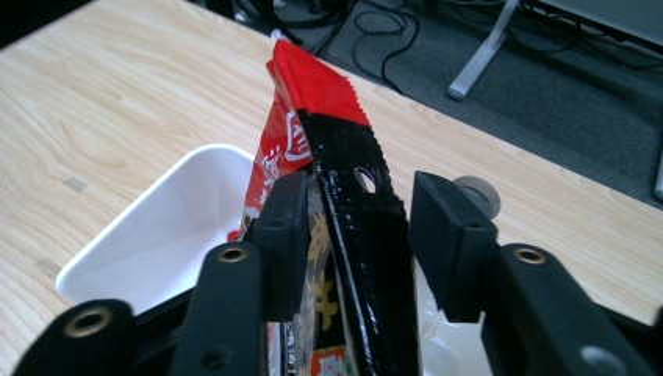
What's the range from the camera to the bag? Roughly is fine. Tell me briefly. Looking through the camera, the bag is about 4 inches away.
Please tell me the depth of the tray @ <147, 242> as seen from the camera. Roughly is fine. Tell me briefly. Relative to the camera, the tray @ <147, 242> sits at a depth of 9 inches.
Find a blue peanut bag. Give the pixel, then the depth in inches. I can't tell, because I don't see any blue peanut bag.
